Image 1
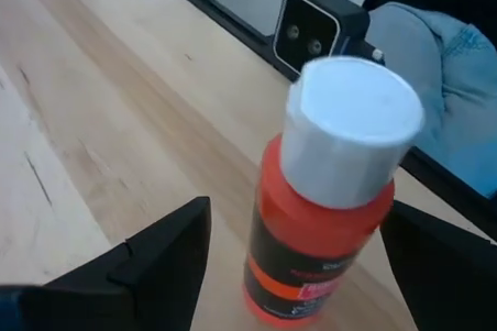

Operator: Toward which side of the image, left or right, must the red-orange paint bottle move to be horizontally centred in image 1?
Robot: Left.
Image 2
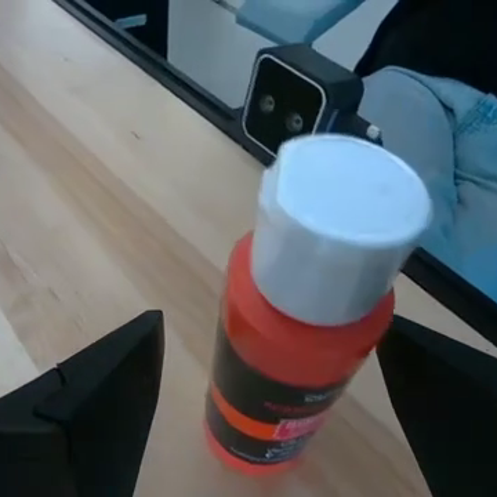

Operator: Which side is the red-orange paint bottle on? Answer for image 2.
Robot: Right.
